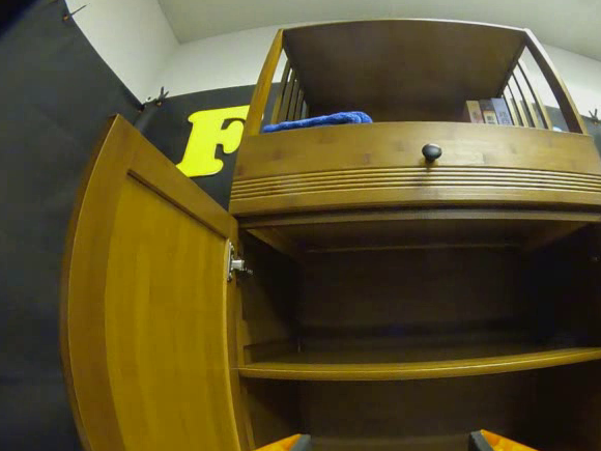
[request] quick check: the spot at pixel (189, 67) or the cloth seen at (316, 121) closer to cam?
(A) the spot at pixel (189, 67) (B) the cloth seen at (316, 121)
[reply] B
[request] Which one is more distant from the lens: the spot at pixel (213, 149) or the spot at pixel (571, 226)?
(A) the spot at pixel (571, 226) (B) the spot at pixel (213, 149)
[reply] B
[request] Would the spot at pixel (283, 104) be more than 200 centimetres from the camera in this shot?
(A) Yes (B) No
[reply] B
[request] Estimate how far from the lens the spot at pixel (146, 375) is.
(A) 21.8 centimetres (B) 41.5 centimetres
[reply] A
